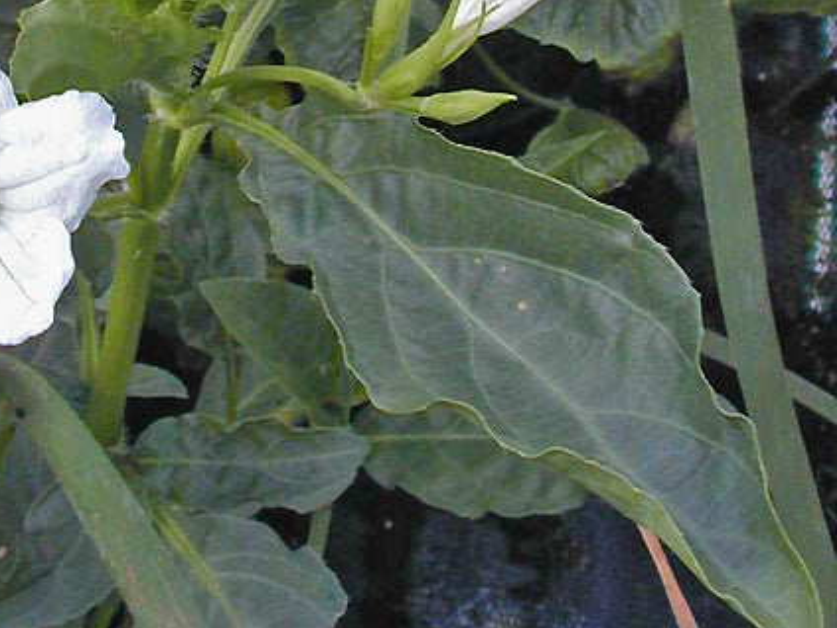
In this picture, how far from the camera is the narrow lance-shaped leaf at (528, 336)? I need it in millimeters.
About 333 millimeters from the camera.

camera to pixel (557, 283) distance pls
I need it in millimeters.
Maybe 334 millimeters.

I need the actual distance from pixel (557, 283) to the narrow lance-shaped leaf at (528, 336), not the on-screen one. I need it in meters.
About 0.010 meters, straight-line.

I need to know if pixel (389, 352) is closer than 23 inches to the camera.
Yes

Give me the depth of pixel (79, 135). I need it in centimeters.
Close to 30.1 centimeters.

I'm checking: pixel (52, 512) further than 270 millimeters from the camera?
Yes

